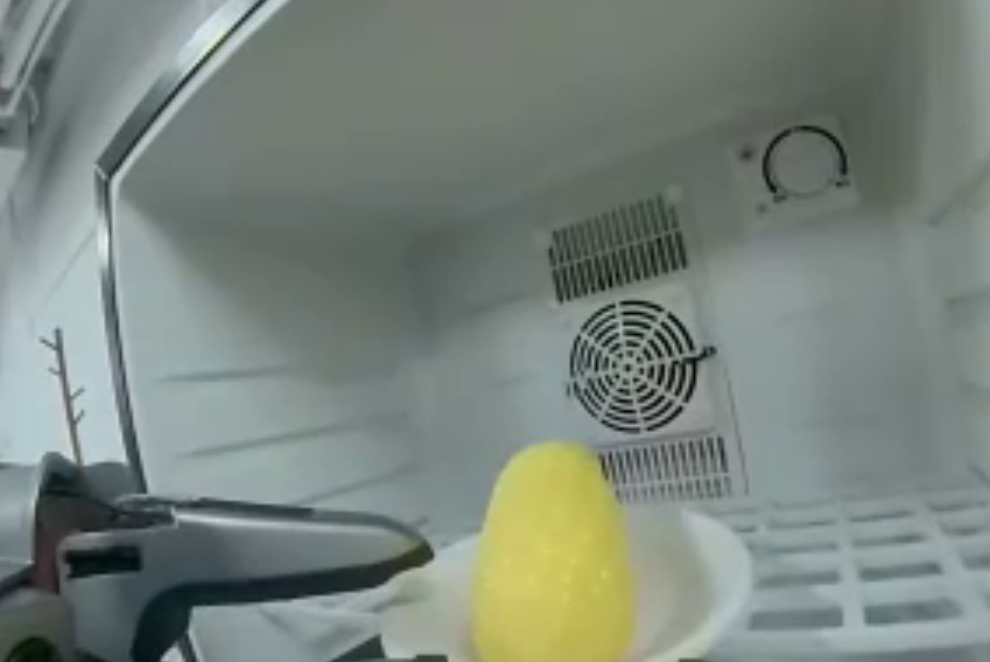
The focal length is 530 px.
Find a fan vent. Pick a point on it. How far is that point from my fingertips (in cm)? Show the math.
Where the fingertips would meet: pixel (523, 647), depth: about 10.7 cm
Fan vent: pixel (634, 362), depth: about 32.2 cm
Forward = object depth - fingertip depth = 32.2 - 10.7 = 21.5 cm
Right of the fingertips: about 5.5 cm
Down from the fingertips: about -7.6 cm
Total distance = sqrt(forward^2 + right^2 + down^2) = sqrt(21.5^2 + 5.5^2 + (-7.6)^2) = 23.5 cm
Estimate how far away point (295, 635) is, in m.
0.277
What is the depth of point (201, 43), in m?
0.169
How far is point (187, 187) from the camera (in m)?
0.238
